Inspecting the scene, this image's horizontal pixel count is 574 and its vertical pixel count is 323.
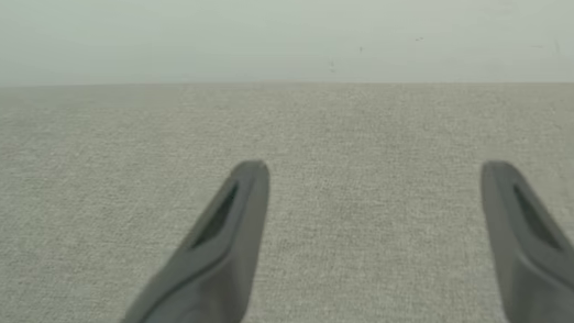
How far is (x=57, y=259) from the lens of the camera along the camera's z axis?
335mm

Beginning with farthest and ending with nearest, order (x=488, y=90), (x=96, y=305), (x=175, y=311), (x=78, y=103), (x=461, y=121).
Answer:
1. (x=78, y=103)
2. (x=488, y=90)
3. (x=461, y=121)
4. (x=96, y=305)
5. (x=175, y=311)

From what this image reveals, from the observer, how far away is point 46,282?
0.321 metres

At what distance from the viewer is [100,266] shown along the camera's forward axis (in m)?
0.325

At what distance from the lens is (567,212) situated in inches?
11.91

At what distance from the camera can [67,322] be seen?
0.295 meters

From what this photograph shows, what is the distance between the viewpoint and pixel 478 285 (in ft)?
0.883

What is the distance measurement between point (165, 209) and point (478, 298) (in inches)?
7.99

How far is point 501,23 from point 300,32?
24.0cm

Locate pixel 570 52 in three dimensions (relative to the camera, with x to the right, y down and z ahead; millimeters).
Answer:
(331, -129, 587)

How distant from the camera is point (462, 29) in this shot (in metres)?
0.605

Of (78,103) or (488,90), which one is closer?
(488,90)

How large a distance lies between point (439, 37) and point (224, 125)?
310 mm

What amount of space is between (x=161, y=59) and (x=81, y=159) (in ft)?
1.066

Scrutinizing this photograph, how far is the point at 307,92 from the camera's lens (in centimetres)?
49.2

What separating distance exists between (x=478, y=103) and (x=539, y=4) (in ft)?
0.742

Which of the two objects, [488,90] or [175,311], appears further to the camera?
[488,90]

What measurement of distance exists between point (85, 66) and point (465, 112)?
0.540 meters

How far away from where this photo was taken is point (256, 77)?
2.322ft

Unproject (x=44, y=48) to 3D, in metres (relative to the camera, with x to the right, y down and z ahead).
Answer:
(-0.318, -0.150, 0.758)

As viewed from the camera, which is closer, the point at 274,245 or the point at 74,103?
the point at 274,245

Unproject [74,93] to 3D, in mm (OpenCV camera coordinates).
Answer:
(-208, -68, 563)

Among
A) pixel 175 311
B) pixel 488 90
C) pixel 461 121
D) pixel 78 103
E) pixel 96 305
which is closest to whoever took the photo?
pixel 175 311
